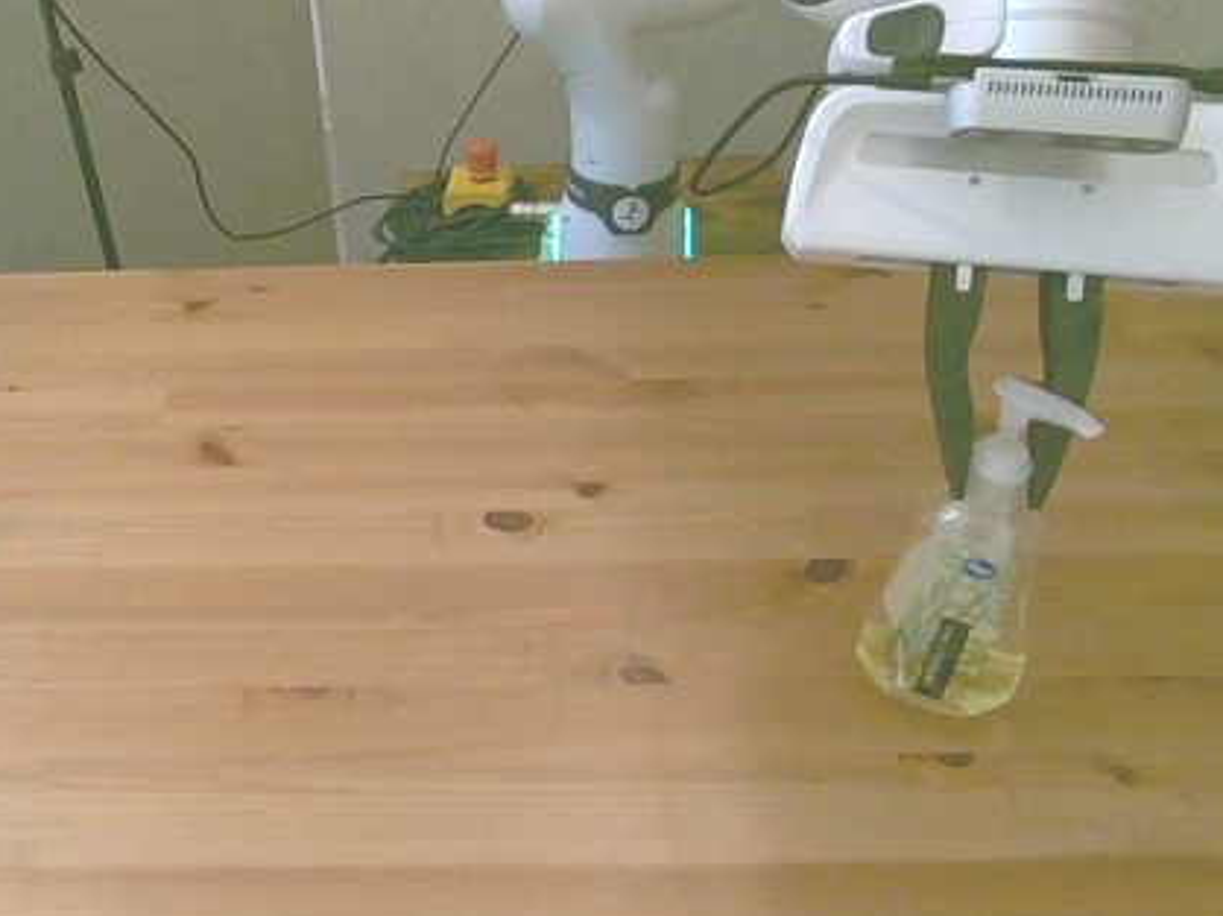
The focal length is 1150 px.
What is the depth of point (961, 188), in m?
0.492
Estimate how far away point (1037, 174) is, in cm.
48.5
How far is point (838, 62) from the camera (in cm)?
49.8
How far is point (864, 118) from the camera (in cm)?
50.3
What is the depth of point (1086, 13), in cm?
46.3
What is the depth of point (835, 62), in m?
0.500
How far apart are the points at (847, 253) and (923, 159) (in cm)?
5.1
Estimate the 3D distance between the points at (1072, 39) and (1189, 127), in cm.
6.4
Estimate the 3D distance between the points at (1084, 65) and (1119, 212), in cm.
6.3
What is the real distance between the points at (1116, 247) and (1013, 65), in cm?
8.6
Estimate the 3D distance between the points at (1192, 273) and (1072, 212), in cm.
5.2
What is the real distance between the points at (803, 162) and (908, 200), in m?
0.047
